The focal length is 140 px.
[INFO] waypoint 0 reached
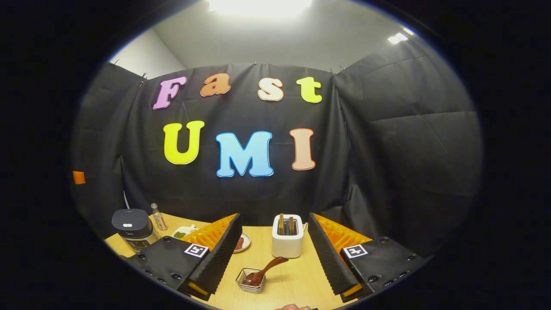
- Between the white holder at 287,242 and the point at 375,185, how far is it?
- approximately 0.640 meters
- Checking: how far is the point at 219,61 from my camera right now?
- approximately 0.855 meters
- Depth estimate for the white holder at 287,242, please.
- approximately 0.427 meters
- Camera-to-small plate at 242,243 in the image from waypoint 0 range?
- approximately 0.563 meters
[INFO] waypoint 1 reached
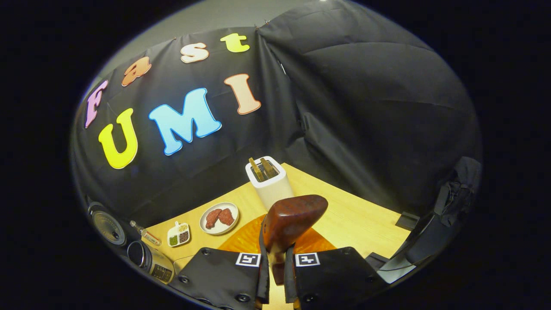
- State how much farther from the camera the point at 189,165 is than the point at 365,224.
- approximately 0.373 meters
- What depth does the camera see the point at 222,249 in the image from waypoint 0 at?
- approximately 0.074 meters
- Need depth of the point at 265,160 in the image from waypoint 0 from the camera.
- approximately 0.899 meters
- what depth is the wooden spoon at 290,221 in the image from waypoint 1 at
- approximately 0.066 meters
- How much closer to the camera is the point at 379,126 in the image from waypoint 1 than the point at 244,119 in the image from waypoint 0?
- 0.344 meters
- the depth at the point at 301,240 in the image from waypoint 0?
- approximately 0.434 meters
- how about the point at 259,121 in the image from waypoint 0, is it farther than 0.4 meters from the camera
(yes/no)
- yes
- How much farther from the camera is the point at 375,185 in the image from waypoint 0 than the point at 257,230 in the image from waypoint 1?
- 0.563 meters
